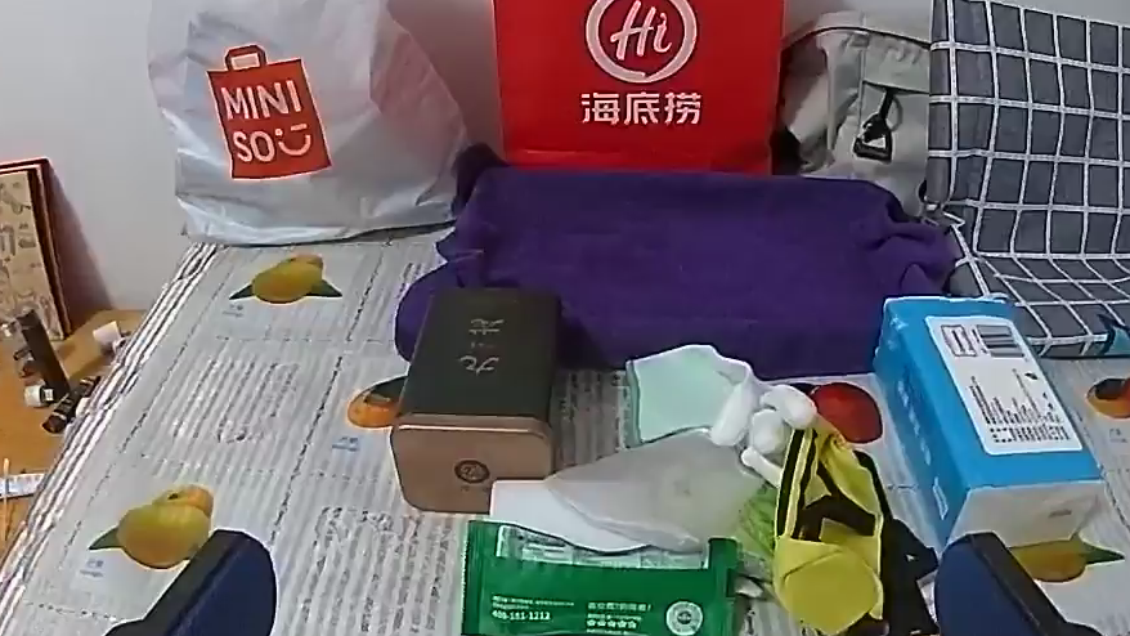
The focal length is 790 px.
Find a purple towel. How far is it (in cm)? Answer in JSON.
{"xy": [781, 274], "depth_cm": 58.8}
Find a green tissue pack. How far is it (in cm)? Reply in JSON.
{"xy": [530, 583], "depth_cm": 34.4}
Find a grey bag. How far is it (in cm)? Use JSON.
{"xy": [852, 77], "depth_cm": 62.3}
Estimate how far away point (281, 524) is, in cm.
39.3
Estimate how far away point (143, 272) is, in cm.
82.5
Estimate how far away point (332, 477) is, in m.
0.424
